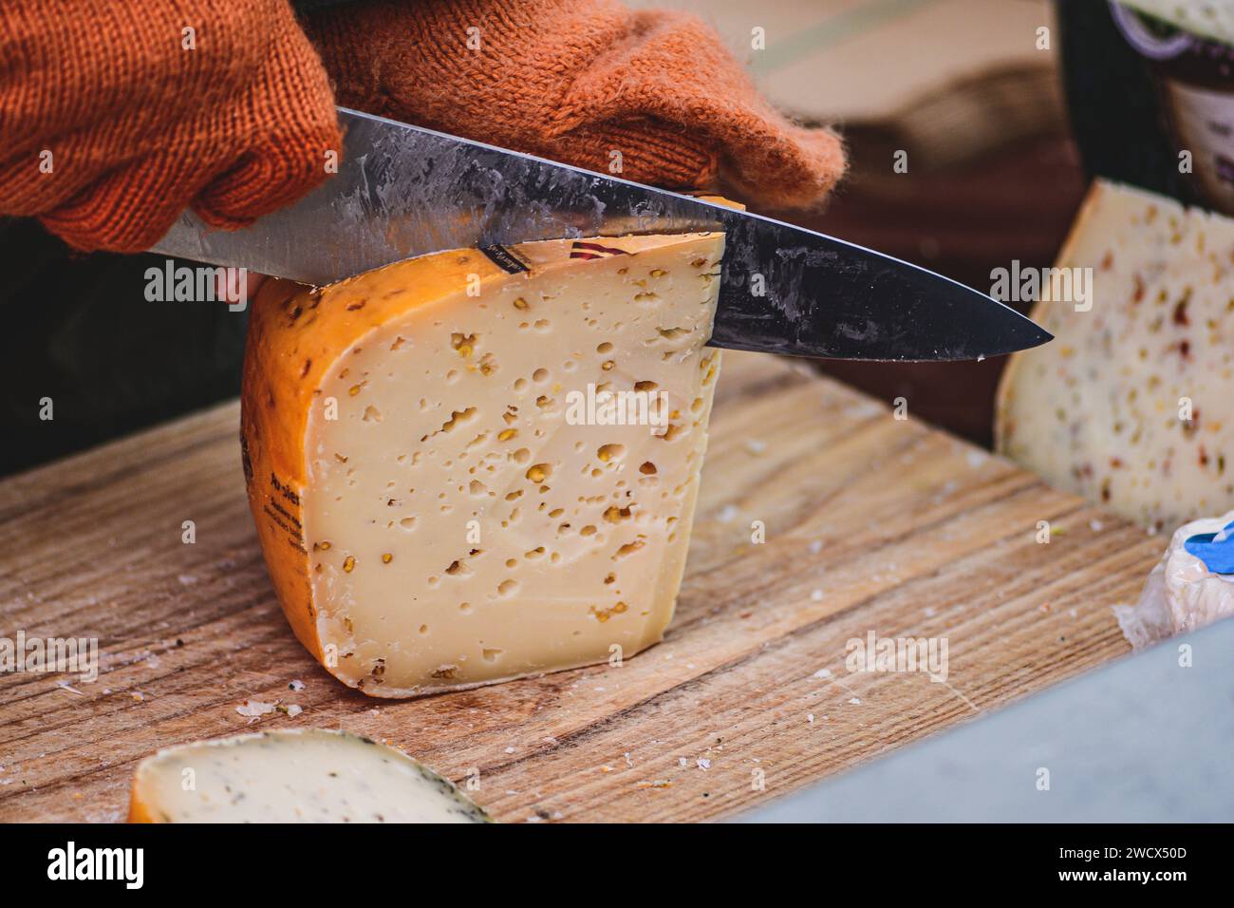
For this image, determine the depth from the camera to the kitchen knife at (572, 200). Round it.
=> 52 centimeters
